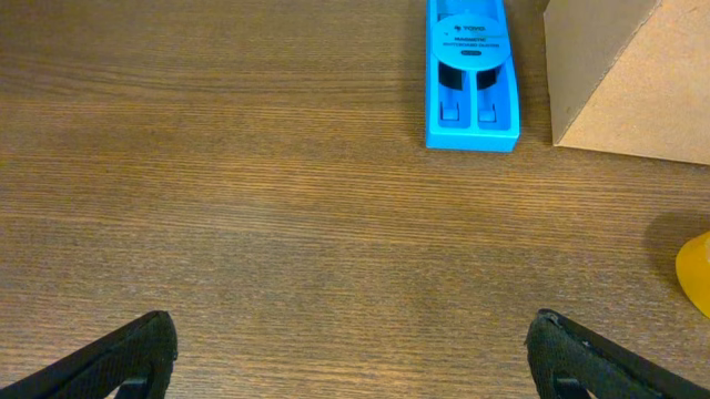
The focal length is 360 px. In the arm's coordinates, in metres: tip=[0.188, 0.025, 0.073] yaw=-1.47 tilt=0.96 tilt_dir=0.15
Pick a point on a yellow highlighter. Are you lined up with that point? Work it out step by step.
Yellow highlighter: at (691, 254)
Spot straight below the gripper: (364, 358)
Gap right in the image ≈ 0.162 m
Gap up in the image ≈ 0.046 m
Image right, in the arm's axes = (cos(yaw), sin(yaw)) = (cos(-1.47), sin(-1.47)) = (0.101, -0.995)
Image up, in the arm's axes = (-sin(yaw), cos(yaw)) = (0.995, 0.101)
Move = gap right × image right + gap up × image up = 0.162 × (0.101, -0.995) + 0.046 × (0.995, 0.101) = (0.062, -0.157) m
Target = tip + move = (0.188, 0.025) + (0.062, -0.157) = (0.250, -0.132) m
Distance to move = √(0.062² + (-0.157)²) = 0.169 m
Lined up (within 0.02 m)? 0.169 ≥ 0.02, so no
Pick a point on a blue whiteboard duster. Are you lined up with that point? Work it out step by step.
Blue whiteboard duster: at (472, 83)
Spot straight below the gripper: (364, 358)
Gap right in the image ≈ 0.068 m
Gap up in the image ≈ 0.154 m
Image right, in the arm's axes = (cos(yaw), sin(yaw)) = (cos(-1.47), sin(-1.47)) = (0.101, -0.995)
Image up, in the arm's axes = (-sin(yaw), cos(yaw)) = (0.995, 0.101)
Move = gap right × image right + gap up × image up = 0.068 × (0.101, -0.995) + 0.154 × (0.995, 0.101) = (0.160, -0.052) m
Target = tip + move = (0.188, 0.025) + (0.160, -0.052) = (0.348, -0.027) m
Distance to move = √(0.160² + (-0.052)²) = 0.168 m
Lined up (within 0.02 m)? 0.168 ≥ 0.02, so no
